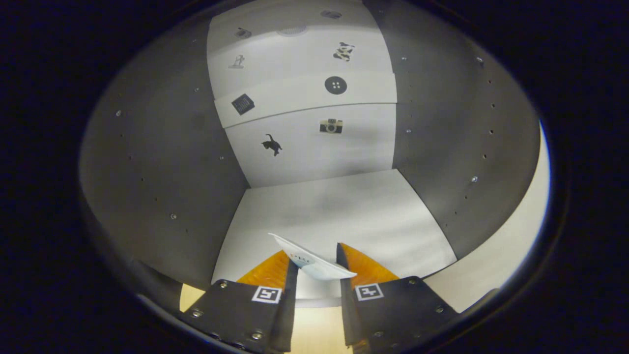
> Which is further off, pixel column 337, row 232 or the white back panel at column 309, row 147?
white back panel at column 309, row 147
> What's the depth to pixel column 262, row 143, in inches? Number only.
11.7
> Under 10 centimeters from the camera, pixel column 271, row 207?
no
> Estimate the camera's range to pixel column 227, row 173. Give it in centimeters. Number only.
27.4
